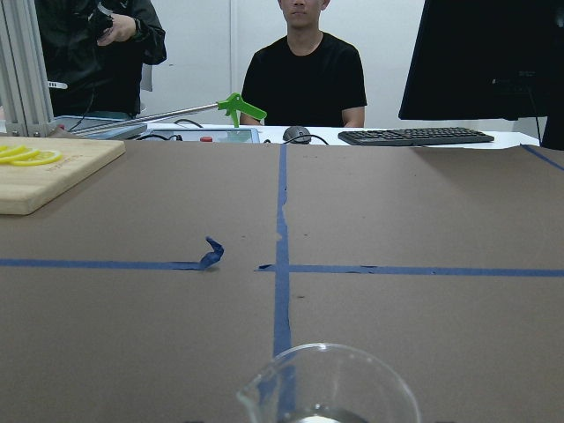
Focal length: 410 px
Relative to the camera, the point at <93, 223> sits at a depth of 370 millimetres.
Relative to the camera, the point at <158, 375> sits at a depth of 207 millimetres.
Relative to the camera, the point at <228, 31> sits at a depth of 2369 millimetres.
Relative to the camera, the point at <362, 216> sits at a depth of 404 millimetres.
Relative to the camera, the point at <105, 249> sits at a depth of 326 millimetres.
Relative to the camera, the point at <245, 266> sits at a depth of 309 millimetres.
